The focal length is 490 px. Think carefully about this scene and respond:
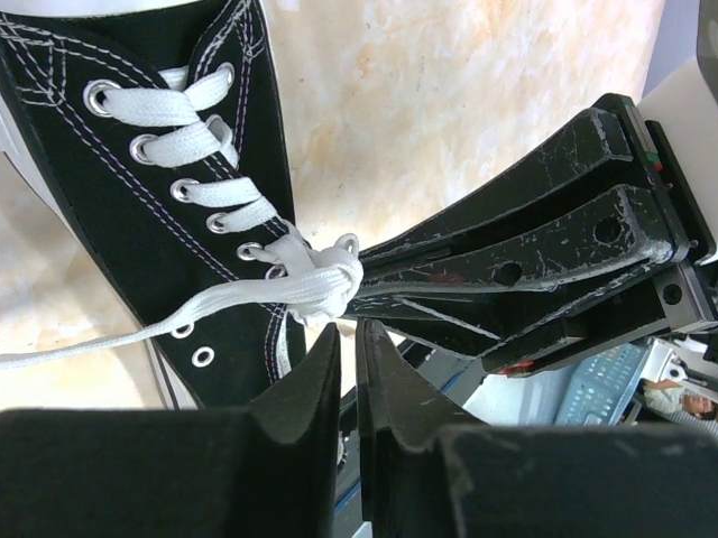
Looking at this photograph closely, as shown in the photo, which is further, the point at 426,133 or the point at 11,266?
the point at 426,133

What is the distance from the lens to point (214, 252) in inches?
6.58

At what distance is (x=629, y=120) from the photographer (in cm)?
15.0

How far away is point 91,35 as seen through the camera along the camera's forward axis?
0.112m

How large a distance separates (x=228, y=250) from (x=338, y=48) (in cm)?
11.6

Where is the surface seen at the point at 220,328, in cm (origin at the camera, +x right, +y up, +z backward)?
(-5.3, -2.3, -18.4)

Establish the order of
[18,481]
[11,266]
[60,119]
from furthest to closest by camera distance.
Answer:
1. [11,266]
2. [60,119]
3. [18,481]

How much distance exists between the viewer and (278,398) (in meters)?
0.086

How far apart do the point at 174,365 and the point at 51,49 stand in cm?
11.1

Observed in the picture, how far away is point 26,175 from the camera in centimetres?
13.4

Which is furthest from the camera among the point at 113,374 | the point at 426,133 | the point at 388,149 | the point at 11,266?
the point at 426,133

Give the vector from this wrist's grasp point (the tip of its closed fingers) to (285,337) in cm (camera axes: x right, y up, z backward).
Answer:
(-3.1, -1.1, -6.2)

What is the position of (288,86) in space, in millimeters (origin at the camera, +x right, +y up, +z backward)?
(-31, 80, -211)

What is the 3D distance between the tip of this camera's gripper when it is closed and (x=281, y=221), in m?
0.048

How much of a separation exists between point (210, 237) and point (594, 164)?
0.123 metres

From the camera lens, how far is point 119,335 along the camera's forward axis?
0.179 meters

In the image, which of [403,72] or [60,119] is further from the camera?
[403,72]

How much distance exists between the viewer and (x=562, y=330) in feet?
0.569

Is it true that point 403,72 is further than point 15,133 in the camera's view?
Yes

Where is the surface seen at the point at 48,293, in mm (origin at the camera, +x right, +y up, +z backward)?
(-107, -8, -166)

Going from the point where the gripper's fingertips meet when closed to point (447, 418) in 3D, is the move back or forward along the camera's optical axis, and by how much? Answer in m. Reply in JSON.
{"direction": "back", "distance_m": 0.072}

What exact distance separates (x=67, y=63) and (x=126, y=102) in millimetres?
15

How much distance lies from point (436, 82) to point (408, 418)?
25.5cm

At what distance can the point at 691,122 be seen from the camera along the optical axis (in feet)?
0.474

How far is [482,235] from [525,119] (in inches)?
10.58

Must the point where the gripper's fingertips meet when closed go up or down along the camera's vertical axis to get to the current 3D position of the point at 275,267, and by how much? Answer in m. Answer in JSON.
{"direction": "up", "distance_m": 0.020}

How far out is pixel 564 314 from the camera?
171mm
